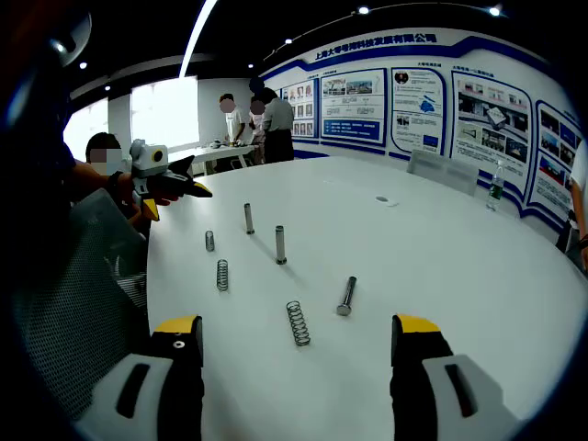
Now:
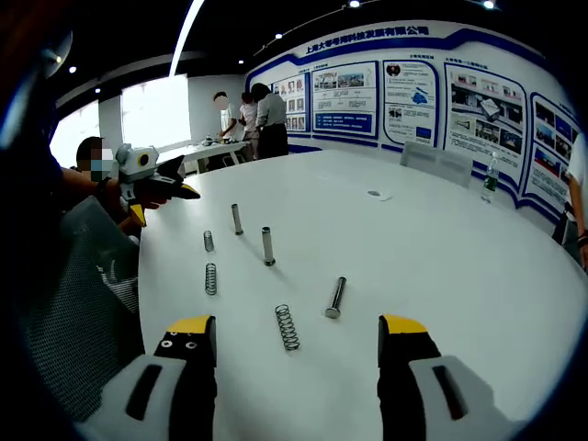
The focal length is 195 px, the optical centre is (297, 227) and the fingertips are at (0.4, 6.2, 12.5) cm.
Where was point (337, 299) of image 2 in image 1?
[348, 297]
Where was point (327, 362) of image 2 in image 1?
[337, 358]
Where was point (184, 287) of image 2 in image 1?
[192, 283]
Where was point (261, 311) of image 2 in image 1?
[271, 308]
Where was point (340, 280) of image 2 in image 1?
[350, 279]
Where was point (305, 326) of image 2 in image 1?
[316, 323]
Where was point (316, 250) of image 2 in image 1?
[326, 250]
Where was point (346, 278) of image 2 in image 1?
[357, 277]
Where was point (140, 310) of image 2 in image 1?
[147, 305]
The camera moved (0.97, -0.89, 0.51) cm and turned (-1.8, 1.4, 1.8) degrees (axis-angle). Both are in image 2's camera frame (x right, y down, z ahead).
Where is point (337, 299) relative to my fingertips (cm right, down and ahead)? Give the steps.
Same point in image 1: (348, 297)
Lens distortion: too large to triangulate
Depth ≈ 20.7 cm
Right of the camera ≈ 4.5 cm
Down from the camera ≈ 8.1 cm
Offset = (right, down, depth) - fingertips = (4.5, 8.1, 20.7) - (0.4, 6.2, 12.5) = (4.1, 1.9, 8.2) cm
Between the fingers? no
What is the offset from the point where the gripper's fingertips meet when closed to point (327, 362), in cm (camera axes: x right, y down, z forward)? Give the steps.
Same point in image 1: (337, 358)
Lens distortion: too large to triangulate
Depth ≈ 15.0 cm
Right of the camera ≈ 2.8 cm
Down from the camera ≈ 12.8 cm
Offset = (right, down, depth) - fingertips = (2.8, 12.8, 15.0) - (0.4, 6.2, 12.5) = (2.4, 6.6, 2.5) cm
Between the fingers? no
